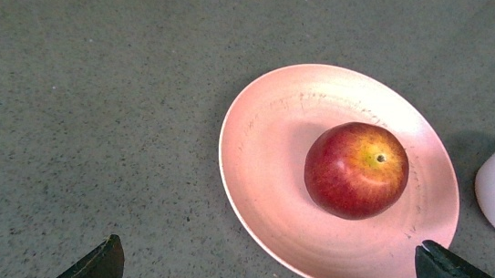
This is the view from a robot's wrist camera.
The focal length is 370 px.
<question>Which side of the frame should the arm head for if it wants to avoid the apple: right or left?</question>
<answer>left</answer>
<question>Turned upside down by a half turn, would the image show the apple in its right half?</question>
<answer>no</answer>
